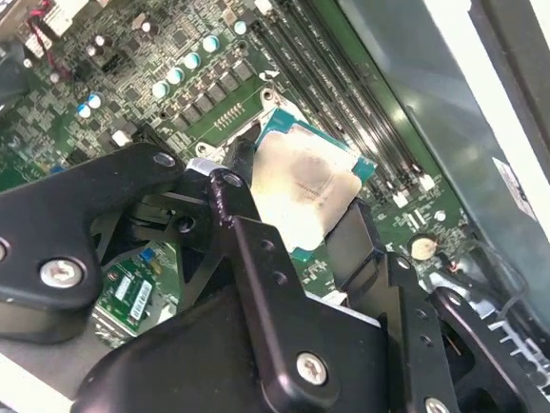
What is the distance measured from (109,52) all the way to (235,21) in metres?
0.078

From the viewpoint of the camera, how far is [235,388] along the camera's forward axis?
60mm

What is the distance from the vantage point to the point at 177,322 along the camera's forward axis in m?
0.067

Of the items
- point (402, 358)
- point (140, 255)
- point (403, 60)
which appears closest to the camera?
point (402, 358)

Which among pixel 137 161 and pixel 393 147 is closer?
pixel 137 161

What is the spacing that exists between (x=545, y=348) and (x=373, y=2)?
0.288 metres

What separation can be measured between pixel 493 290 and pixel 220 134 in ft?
0.870

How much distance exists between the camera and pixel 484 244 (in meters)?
0.289

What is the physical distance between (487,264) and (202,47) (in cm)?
28.3

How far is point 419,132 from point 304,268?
0.430ft

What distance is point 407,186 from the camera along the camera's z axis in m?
0.257

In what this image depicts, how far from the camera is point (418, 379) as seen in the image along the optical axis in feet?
0.242

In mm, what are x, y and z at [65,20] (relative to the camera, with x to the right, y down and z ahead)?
(-115, -102, 203)

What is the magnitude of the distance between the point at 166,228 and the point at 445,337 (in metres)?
0.085

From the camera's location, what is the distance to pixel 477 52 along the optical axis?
0.294 ft

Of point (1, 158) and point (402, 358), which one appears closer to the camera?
point (402, 358)

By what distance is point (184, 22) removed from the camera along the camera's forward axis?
0.219 m

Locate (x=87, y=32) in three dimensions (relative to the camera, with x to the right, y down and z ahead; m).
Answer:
(-0.110, -0.102, 0.219)

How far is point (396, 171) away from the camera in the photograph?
261mm

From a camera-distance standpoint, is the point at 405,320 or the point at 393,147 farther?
the point at 393,147

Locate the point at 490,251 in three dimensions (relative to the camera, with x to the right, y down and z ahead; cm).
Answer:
(17.0, 3.6, 29.5)

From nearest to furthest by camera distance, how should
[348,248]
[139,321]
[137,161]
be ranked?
1. [137,161]
2. [348,248]
3. [139,321]

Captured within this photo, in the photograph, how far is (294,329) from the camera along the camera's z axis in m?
0.068
